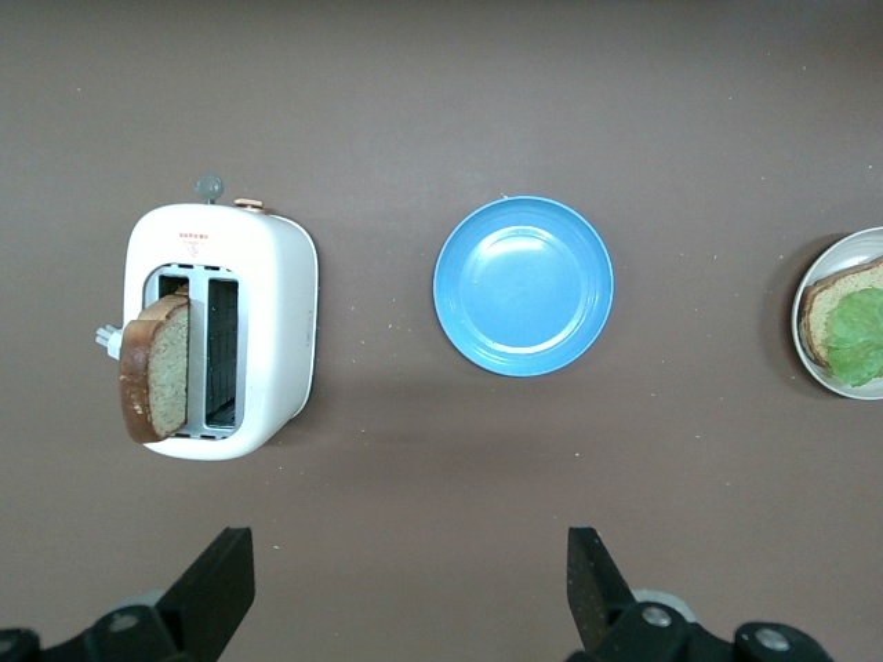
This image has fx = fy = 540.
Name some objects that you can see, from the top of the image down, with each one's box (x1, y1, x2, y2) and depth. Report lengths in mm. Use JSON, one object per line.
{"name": "blue plate", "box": [433, 196, 614, 377], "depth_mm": 605}
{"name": "white toaster", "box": [97, 196, 317, 461], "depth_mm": 445}
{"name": "white plate", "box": [792, 228, 883, 400], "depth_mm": 604}
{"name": "bread slice", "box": [799, 257, 883, 368], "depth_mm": 597}
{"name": "green lettuce leaf", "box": [828, 288, 883, 386], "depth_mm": 586}
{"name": "bread slice", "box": [119, 290, 189, 443], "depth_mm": 389}

